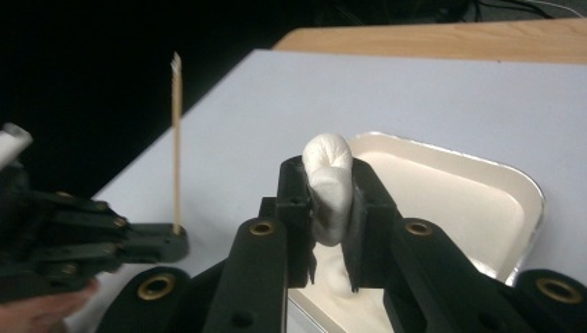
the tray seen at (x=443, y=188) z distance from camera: 0.218 m
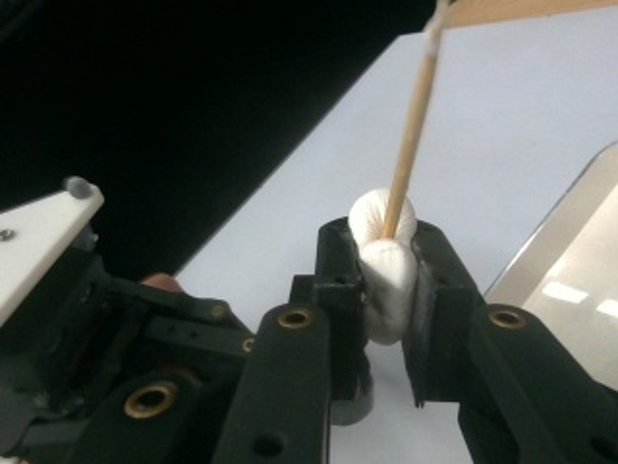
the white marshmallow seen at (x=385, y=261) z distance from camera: 0.090 m
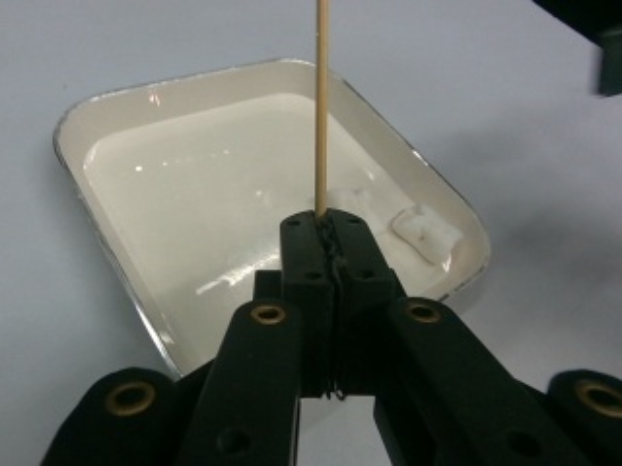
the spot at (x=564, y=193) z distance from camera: 0.261 m
